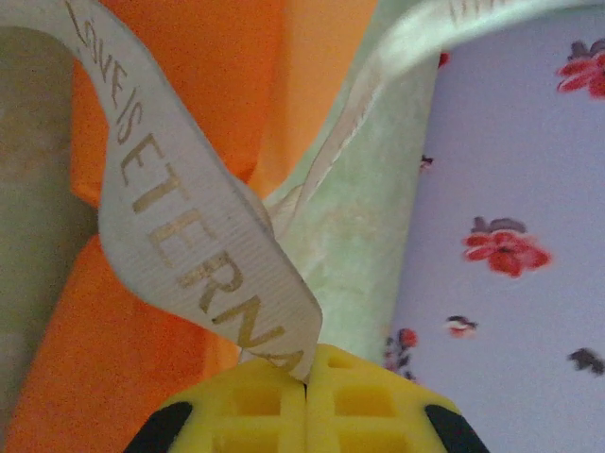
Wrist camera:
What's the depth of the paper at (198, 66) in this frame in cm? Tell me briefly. Depth: 10 cm.
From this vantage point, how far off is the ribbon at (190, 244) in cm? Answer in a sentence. The camera is 6 cm from the ribbon at (190, 244).
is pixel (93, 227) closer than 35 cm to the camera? Yes
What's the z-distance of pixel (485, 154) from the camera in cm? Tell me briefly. Approximately 57 cm.
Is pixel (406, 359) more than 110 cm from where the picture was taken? No
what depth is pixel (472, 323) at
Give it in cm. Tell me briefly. Depth: 57 cm.
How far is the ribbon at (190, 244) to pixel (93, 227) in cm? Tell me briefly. Estimated: 11 cm.
